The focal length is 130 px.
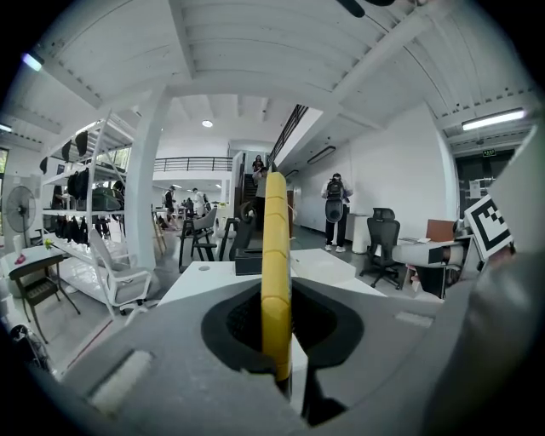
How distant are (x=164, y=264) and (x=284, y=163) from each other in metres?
4.083

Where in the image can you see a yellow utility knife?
(275, 273)

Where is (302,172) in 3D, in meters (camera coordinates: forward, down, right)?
(5.300, -1.790, 1.210)

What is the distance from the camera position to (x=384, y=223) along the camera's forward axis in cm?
136.4

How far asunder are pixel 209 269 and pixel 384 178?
2.884 m

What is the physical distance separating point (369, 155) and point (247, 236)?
2893 millimetres

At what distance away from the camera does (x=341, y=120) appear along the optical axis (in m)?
2.016

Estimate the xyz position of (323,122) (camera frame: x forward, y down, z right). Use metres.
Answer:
(1.886, -1.611, 0.851)

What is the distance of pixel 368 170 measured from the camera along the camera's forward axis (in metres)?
2.269

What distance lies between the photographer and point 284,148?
11.875ft

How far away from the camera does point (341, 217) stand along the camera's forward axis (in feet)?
7.134

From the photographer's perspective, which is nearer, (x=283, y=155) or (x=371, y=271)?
(x=371, y=271)

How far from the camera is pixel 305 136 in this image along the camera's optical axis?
2.424 meters

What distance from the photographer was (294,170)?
196.56 inches

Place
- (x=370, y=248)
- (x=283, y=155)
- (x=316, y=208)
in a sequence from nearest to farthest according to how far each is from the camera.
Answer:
(x=370, y=248) < (x=283, y=155) < (x=316, y=208)

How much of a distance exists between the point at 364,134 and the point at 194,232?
142.68 inches

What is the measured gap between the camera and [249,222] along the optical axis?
0.922 meters

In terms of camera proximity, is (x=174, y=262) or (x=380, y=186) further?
(x=380, y=186)
